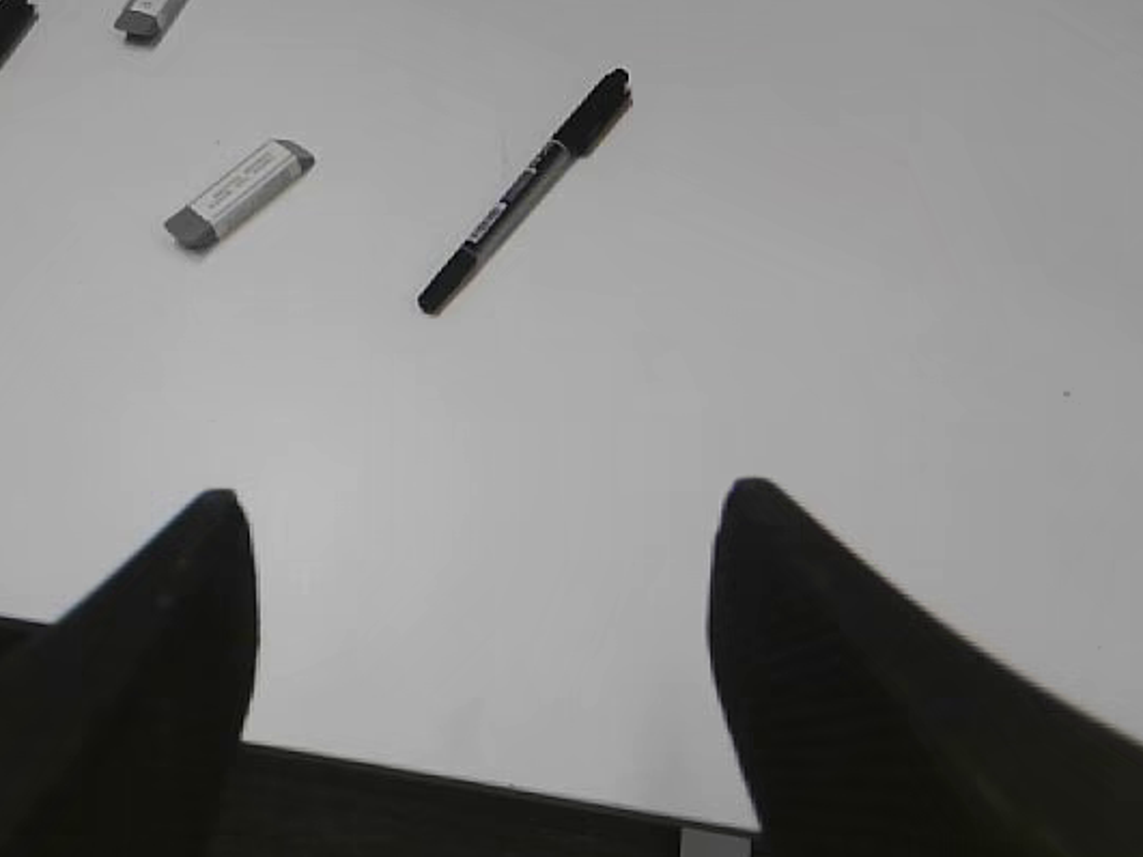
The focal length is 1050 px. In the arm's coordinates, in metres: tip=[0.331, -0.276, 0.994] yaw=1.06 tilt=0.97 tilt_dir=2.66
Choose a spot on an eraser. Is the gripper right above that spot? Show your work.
Eraser: pixel (158, 1)
Spot straight below the gripper: (512, 823)
Offset right in the image ≈ -0.144 m
Offset up in the image ≈ 0.329 m
Image right, in the arm's axes = (cos(yaw), sin(yaw)) = (cos(1.06), sin(1.06)) = (0.489, 0.872)
Image up, in the arm's axes = (-sin(yaw), cos(yaw)) = (-0.872, 0.489)
Move = offset right × image right + offset up × image up = -0.144 × (0.489, 0.872) + 0.329 × (-0.872, 0.489) = (-0.357, 0.035) m
New position = tip + move = (0.331, -0.276) + (-0.357, 0.035) = (-0.026, -0.241) m
Length of the move = √((-0.357)² + 0.035²) = 0.359 m
Lined up (within 0.02 m)? 0.359 ≥ 0.02, so no
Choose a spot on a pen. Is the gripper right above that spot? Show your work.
Pen: pixel (603, 106)
Spot straight below the gripper: (512, 823)
Offset right in the image ≈ 0.044 m
Offset up in the image ≈ 0.264 m
Image right, in the arm's axes = (cos(yaw), sin(yaw)) = (cos(1.06), sin(1.06)) = (0.489, 0.872)
Image up, in the arm's axes = (-sin(yaw), cos(yaw)) = (-0.872, 0.489)
Move = offset right × image right + offset up × image up = 0.044 × (0.489, 0.872) + 0.264 × (-0.872, 0.489) = (-0.209, 0.167) m
New position = tip + move = (0.331, -0.276) + (-0.209, 0.167) = (0.122, -0.109) m
Length of the move = √((-0.209)² + 0.167²) = 0.268 m
Lined up (within 0.02 m)? 0.268 ≥ 0.02, so no
